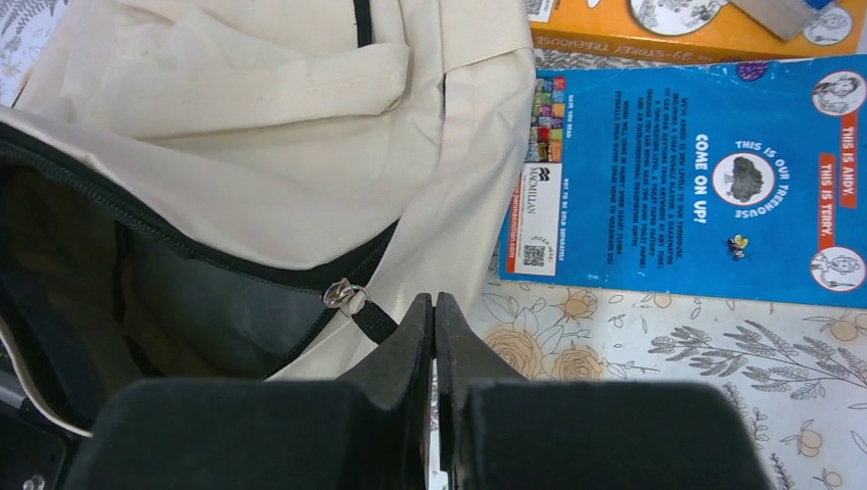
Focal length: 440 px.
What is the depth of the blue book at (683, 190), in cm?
24.9
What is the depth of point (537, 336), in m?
0.272
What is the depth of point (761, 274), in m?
0.228
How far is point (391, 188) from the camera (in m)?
0.275
